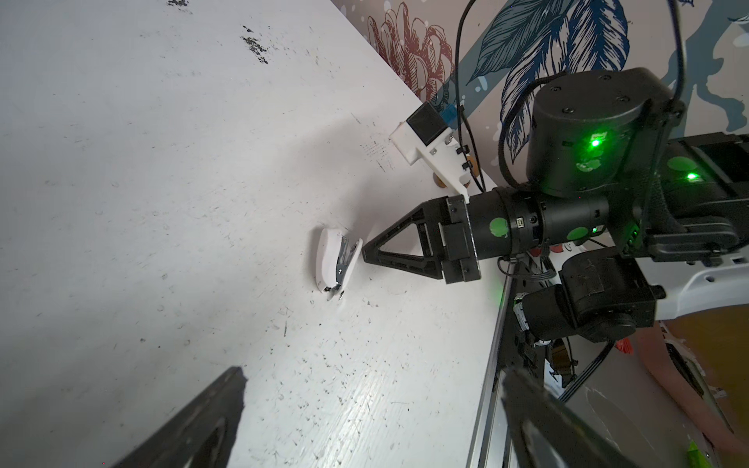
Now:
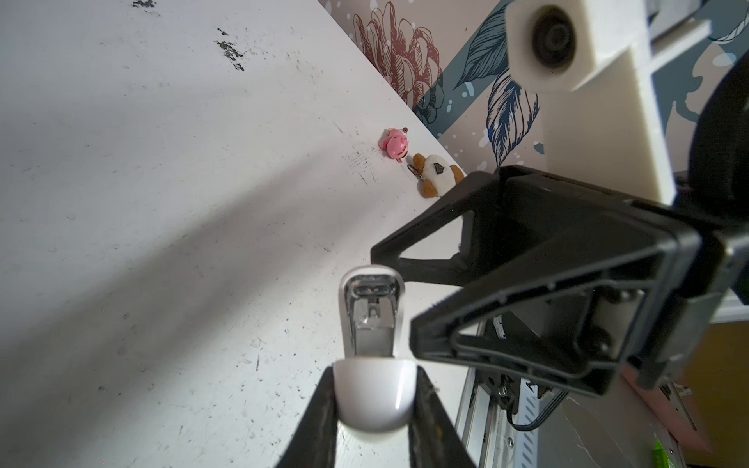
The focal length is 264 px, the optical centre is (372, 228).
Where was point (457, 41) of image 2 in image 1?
[470, 37]
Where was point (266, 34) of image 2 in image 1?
[287, 32]
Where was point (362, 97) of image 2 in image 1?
[377, 92]
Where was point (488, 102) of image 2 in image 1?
[502, 96]
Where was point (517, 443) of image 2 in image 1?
hidden
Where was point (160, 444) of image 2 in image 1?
hidden
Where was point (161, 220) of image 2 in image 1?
[195, 193]
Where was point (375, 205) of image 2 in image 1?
[393, 191]
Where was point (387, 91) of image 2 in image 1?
[401, 87]
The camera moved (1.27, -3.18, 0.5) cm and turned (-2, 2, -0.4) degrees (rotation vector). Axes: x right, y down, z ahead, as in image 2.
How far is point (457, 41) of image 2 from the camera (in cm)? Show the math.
In image 1: (470, 37)
Lens distortion: small, but non-square pixels can throw off triangulation
Depth by eye ≈ 49.6 cm
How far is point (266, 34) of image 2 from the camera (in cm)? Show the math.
In image 1: (287, 32)
Lens distortion: small, but non-square pixels can throw off triangulation
Depth by eye ≈ 39.9 cm
